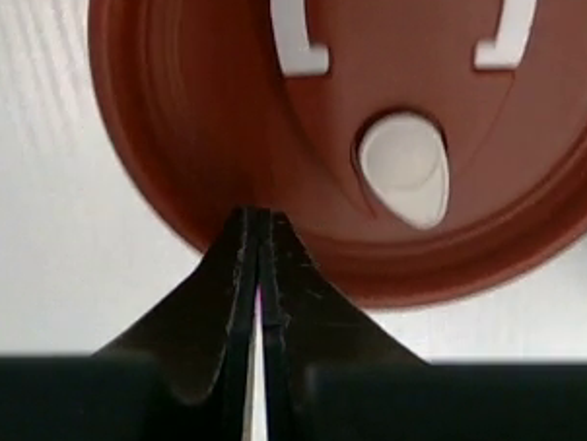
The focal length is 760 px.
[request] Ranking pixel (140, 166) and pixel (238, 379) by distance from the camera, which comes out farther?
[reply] pixel (140, 166)
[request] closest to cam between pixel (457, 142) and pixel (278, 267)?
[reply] pixel (278, 267)
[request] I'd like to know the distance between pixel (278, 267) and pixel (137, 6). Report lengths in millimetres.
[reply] 52 millimeters
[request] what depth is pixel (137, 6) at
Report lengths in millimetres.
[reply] 127 millimeters
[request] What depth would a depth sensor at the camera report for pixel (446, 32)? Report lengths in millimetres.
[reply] 129 millimeters
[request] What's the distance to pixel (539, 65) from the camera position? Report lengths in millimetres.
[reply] 136 millimeters
